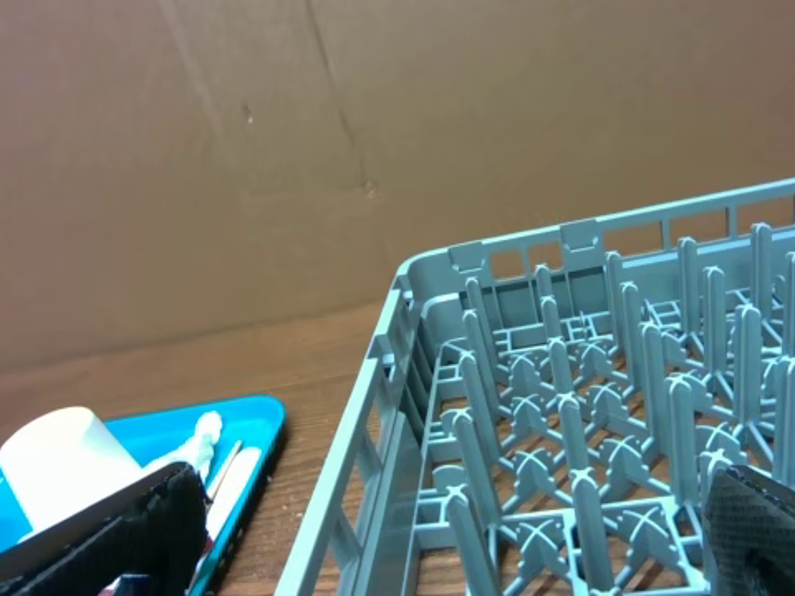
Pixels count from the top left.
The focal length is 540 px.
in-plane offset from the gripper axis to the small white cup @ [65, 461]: 261 mm to the left, 176 mm down
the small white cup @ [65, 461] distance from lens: 354 mm
